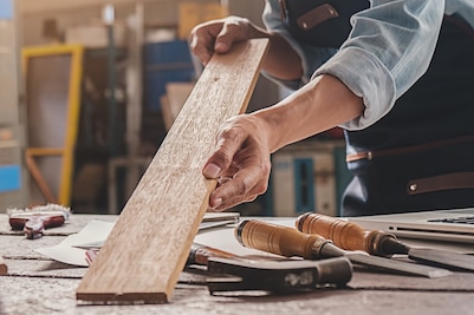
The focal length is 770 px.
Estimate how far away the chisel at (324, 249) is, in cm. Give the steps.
Opposite edges: (237, 226), (443, 276)
Physical size ~ 28.6 cm
Apparent size = sqrt((443 - 237)**2 + (276 - 226)**2) = 212 px
Depth = focal length * physical size / apparent size = 770 * 28.6 / 212 = 103.9 cm
